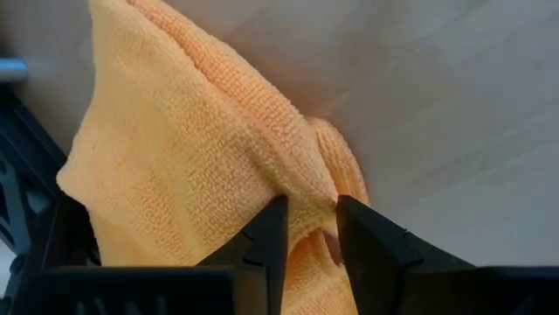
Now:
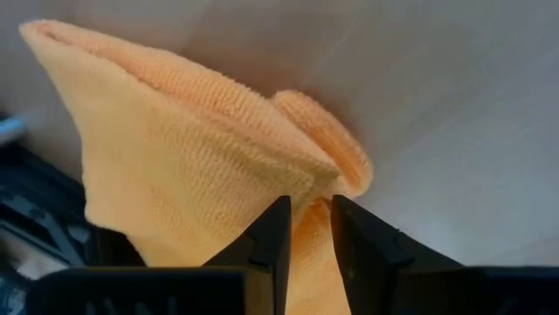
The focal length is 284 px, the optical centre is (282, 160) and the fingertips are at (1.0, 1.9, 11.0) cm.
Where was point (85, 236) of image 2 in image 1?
[41, 205]
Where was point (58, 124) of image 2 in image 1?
[63, 81]
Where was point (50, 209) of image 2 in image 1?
[15, 165]
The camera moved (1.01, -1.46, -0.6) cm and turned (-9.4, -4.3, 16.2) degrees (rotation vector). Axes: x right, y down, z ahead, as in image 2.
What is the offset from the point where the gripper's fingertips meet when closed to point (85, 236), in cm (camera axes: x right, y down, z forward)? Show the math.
Same point in image 1: (41, 205)
Lens distortion: small
Corrected for the turn = (41, 205) rotated by (9.4, 4.3, -16.2) degrees = (95, 214)
Parallax in y = 214 - 236 = -22 px
Pixels from centre = 214 - 160 = 54 px
Depth = (focal length * move down - pixels from centre * move ahead) / parallax = (284 * (-1.46) - 54 * (-0.6)) / (-22) = (-414.64 - (-32.4)) / (-22) = -382.24 / (-22) = 17.4 cm
Right of the camera = (x - centre x) * depth / focal length = (85 - 282) * 17.4 / 284 = -12.1 cm
Down from the camera = (y - centre y) * depth / focal length = (236 - 160) * 17.4 / 284 = 4.7 cm
Offset = (right, down, depth) - fingertips = (-12.1, 4.7, 17.4) - (1.0, 1.9, 11.0) = (-13.1, 2.8, 6.4) cm
Between the fingers? no
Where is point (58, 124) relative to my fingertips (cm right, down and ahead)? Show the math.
Same point in image 1: (63, 81)
Lens distortion: small
Corrected for the turn = (63, 81) rotated by (9.4, 4.3, -16.2) degrees = (68, 97)
Parallax in y = 97 - 124 = -27 px
Pixels from centre = 97 - 160 = -63 px
Depth = (focal length * move down - pixels from centre * move ahead) / parallax = (284 * (-1.46) - (-63) * (-0.6)) / (-27) = (-414.64 - 37.8) / (-27) = -452.44 / (-27) = 16.8 cm
Right of the camera ~ -13.5 cm
Down from the camera ~ -2.1 cm
Offset = (right, down, depth) - fingertips = (-13.5, -2.1, 16.8) - (1.0, 1.9, 11.0) = (-14.5, -4.0, 5.8) cm
Between the fingers? no
